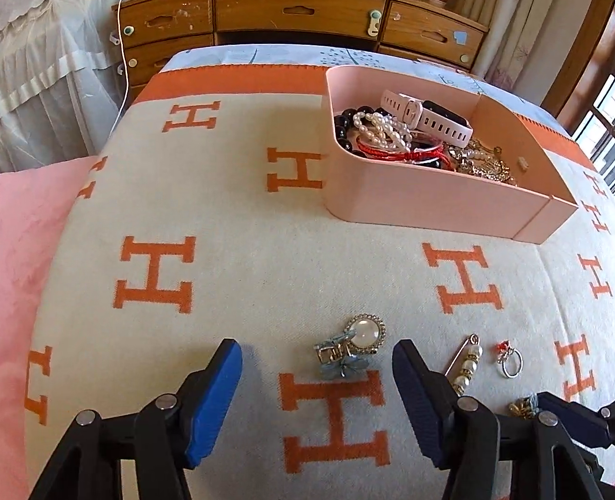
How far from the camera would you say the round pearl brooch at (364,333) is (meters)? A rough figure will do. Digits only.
0.13

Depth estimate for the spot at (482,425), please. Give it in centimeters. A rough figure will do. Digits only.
6

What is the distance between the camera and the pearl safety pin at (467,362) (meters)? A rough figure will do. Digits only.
0.12

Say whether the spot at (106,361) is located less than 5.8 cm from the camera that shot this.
no

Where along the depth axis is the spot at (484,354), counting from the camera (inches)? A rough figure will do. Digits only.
5

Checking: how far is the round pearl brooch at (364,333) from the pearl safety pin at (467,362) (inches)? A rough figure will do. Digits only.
2

